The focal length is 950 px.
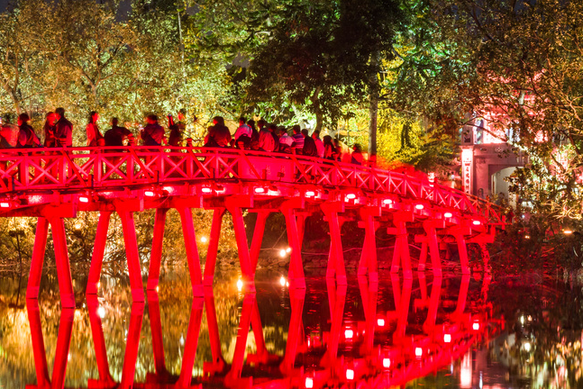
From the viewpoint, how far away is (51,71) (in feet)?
130

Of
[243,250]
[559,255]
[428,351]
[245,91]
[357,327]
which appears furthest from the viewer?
[245,91]

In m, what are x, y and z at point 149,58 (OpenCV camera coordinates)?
(-6.23, -5.93, 41.35)

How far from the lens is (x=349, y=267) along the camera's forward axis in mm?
42022

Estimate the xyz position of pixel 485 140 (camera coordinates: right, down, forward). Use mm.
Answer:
(11069, -3109, 54676)

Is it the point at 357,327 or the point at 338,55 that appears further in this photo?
the point at 338,55

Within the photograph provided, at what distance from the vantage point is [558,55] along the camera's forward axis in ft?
122

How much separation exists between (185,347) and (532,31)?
23.9 metres

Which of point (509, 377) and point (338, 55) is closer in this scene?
point (509, 377)

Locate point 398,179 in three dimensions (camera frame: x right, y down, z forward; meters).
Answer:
(3.69, -0.51, 32.76)

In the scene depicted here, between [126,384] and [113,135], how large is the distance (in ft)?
36.6

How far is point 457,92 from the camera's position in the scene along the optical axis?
38.7 metres

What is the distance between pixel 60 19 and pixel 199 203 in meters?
18.5

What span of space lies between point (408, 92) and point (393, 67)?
2.76 meters

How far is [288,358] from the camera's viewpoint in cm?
1654

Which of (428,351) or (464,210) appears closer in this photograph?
(428,351)

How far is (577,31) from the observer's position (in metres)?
36.4

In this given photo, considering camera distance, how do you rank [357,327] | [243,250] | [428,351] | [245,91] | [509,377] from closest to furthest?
[509,377]
[428,351]
[357,327]
[243,250]
[245,91]

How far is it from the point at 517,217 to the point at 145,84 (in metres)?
16.9

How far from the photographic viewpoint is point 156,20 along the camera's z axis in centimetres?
4742

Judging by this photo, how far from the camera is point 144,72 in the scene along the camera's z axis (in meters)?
41.3

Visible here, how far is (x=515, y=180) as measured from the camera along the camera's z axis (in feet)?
128

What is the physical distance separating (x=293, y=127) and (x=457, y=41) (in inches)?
318
